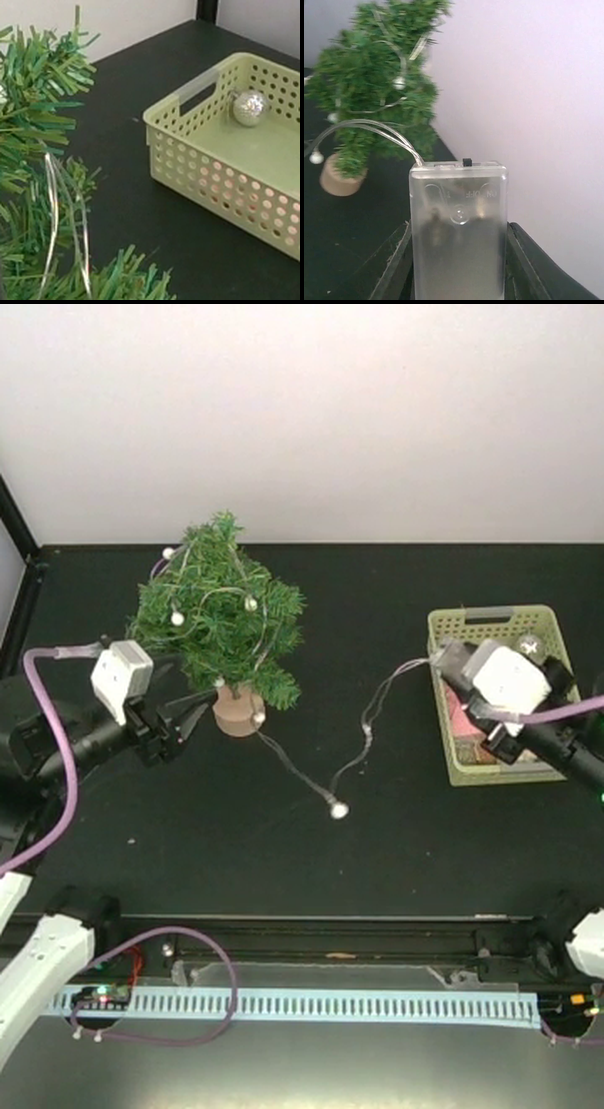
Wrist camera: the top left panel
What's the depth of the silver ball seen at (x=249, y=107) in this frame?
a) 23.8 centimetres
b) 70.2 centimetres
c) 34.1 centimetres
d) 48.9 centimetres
b
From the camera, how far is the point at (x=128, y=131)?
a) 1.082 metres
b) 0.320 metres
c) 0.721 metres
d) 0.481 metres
c
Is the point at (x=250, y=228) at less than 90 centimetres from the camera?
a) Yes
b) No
a
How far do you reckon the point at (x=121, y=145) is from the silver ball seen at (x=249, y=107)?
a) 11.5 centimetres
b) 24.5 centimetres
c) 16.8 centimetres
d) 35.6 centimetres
c
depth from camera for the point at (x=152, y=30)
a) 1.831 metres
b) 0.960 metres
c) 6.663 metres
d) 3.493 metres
b
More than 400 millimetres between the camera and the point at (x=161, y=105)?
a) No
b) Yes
b
